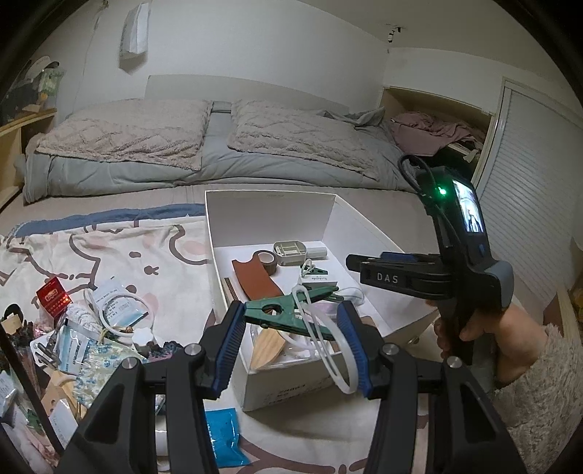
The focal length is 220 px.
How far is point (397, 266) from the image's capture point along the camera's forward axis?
161mm

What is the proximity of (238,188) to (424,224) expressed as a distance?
2.332 feet

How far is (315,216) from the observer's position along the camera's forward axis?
1.493 feet

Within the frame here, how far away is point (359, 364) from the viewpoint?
73 millimetres

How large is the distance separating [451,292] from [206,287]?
31.6 centimetres

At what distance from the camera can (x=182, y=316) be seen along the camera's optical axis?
0.273m

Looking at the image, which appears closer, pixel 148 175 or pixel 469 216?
pixel 469 216

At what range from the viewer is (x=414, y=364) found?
6.0 cm

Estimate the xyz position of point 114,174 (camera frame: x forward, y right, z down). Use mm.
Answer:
(518, -554, -238)

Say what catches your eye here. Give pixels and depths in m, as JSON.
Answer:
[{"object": "white rectangular cardboard box", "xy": [272, 204], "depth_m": 0.402}, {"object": "green plastic clothes peg", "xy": [281, 315], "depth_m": 0.113}]

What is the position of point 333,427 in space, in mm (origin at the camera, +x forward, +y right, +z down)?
(186, 49, 195)

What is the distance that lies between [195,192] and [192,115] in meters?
0.359

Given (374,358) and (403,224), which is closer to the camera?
(374,358)

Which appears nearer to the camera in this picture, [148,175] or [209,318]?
[209,318]

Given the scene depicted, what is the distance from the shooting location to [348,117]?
1.155m

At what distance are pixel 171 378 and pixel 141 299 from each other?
0.923 ft

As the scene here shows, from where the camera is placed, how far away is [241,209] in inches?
15.13

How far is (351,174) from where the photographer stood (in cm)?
89.2
